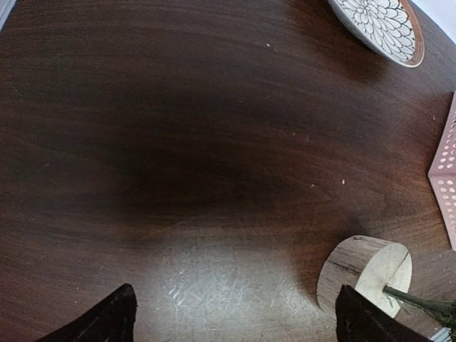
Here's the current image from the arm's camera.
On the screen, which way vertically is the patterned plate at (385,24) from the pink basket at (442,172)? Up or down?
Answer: up
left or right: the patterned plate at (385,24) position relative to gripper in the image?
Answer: right
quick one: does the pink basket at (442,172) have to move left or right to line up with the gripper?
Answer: left
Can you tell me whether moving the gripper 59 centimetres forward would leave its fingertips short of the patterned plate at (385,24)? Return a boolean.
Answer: False
